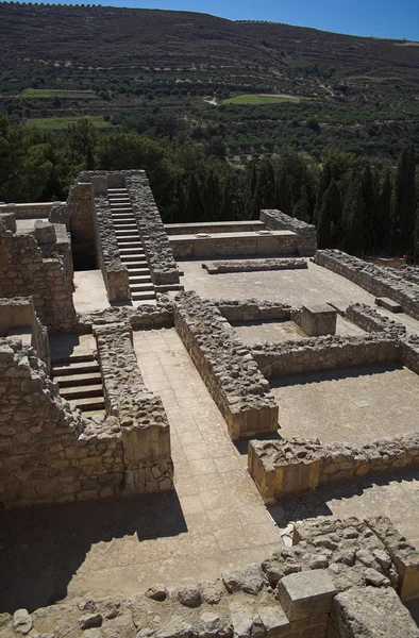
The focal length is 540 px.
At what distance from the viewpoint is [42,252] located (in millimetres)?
10992

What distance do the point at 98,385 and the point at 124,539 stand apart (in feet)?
11.6

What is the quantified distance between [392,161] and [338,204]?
3721 centimetres

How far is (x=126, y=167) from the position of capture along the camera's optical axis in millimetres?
27000

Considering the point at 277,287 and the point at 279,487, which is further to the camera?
the point at 277,287

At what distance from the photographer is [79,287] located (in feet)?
47.6

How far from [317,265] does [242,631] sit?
1593 cm

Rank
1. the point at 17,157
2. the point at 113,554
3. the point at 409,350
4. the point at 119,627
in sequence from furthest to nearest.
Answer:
the point at 17,157 > the point at 409,350 > the point at 113,554 > the point at 119,627

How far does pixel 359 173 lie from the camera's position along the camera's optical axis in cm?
3130

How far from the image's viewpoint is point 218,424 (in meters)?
8.27

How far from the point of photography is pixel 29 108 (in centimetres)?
6956

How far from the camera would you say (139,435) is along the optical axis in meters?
6.45

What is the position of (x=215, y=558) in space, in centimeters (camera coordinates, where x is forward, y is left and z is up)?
(581, -6, -259)

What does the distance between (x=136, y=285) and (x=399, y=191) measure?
20817mm

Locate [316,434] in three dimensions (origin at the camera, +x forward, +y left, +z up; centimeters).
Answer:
(868, -173, -187)

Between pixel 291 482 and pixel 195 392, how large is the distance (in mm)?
2857

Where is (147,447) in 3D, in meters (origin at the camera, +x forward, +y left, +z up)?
(6.56, 0.76, -1.57)

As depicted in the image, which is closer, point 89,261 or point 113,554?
point 113,554

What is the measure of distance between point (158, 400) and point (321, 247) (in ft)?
82.7

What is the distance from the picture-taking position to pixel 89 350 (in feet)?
33.0

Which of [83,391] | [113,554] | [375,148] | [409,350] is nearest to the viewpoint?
[113,554]

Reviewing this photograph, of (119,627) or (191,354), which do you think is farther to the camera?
(191,354)

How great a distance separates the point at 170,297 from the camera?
13273 mm
